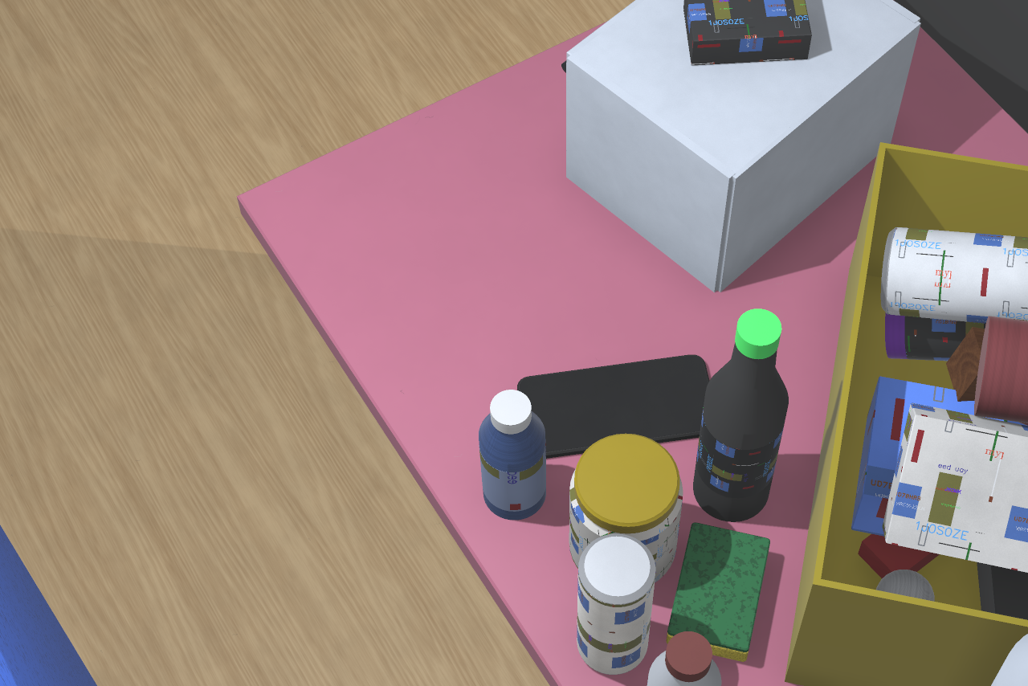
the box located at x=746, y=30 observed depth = 1.4 metres.
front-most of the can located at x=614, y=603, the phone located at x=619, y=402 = The can.
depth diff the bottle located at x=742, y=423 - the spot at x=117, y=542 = -1.0 metres.
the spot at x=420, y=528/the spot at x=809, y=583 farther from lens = The spot at x=420, y=528.
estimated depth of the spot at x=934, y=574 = 1.3 metres.
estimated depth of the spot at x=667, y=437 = 1.4 metres.
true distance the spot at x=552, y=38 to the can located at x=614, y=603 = 1.6 metres.
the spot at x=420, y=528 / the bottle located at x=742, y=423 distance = 1.0 metres.
